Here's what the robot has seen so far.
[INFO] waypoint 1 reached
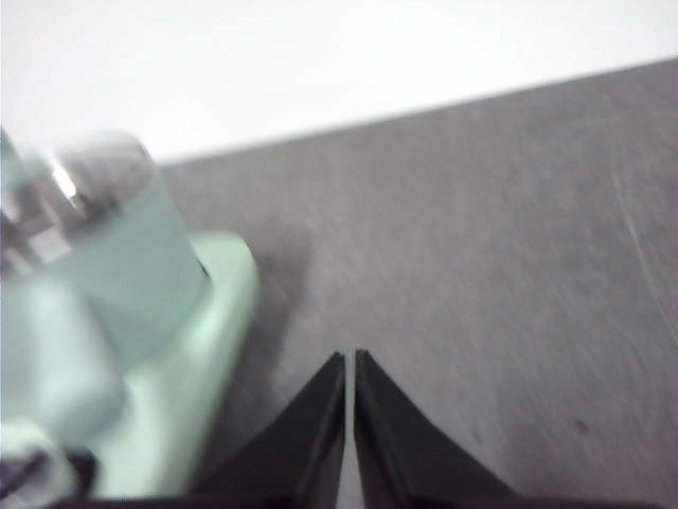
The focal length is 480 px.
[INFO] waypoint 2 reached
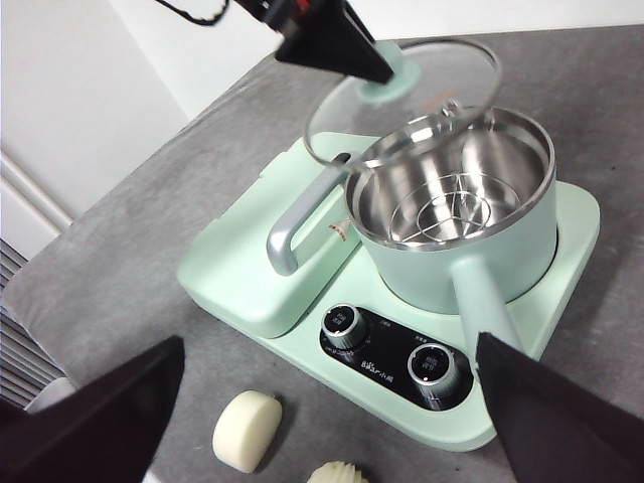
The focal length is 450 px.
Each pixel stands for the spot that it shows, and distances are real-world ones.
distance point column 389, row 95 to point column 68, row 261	63 cm
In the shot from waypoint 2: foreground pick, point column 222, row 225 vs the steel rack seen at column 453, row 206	the steel rack seen at column 453, row 206
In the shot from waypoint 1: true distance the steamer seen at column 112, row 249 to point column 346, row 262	20 cm
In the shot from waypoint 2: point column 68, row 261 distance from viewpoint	75 cm
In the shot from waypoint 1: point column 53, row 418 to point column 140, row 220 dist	12 cm
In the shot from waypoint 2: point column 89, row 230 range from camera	80 cm
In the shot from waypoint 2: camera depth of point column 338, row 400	40 cm
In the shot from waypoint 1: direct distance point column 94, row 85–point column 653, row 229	74 cm
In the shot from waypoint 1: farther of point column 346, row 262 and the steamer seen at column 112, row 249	point column 346, row 262
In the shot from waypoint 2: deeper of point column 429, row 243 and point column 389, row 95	point column 389, row 95
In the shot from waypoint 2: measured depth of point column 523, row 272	33 cm
